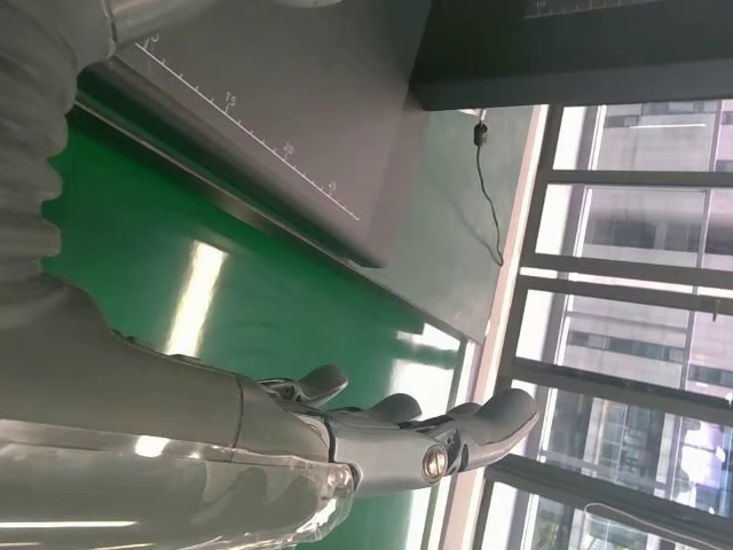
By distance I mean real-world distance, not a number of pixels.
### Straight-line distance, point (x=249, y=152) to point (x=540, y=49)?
22.5 cm

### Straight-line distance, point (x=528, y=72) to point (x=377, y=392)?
36.7 cm

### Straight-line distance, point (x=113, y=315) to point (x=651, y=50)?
37.8 cm

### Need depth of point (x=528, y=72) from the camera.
35.4 cm

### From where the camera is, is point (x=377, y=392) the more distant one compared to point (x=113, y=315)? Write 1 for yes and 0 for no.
1

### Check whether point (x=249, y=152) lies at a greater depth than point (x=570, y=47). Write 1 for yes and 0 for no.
0

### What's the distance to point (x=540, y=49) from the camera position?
35.1 cm

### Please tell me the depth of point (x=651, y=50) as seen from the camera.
30.8 cm

